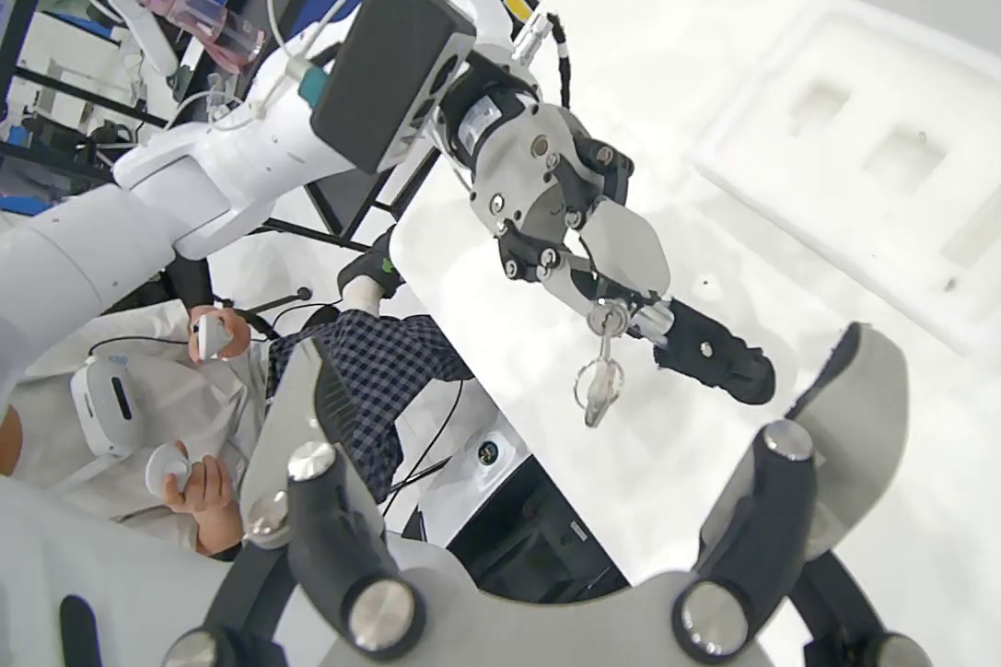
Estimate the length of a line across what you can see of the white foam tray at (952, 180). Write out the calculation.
Actual size ~ 21.4 cm
Edges: (849, 272), (998, 57)
Size in the image = sqrt((998 - 849)**2 + (272 - 57)**2) = 262 px
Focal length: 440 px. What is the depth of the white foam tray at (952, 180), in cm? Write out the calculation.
Depth = focal length * actual size / size in the image = 440 * 21.4 / 262 = 35.9 cm
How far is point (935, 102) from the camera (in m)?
0.357
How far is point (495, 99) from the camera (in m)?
0.247
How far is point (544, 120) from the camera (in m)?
0.230
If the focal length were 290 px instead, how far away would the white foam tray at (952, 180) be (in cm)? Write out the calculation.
Depth = focal length * actual size / size in the image = 290 * 21.4 / 262 = 23.7 cm
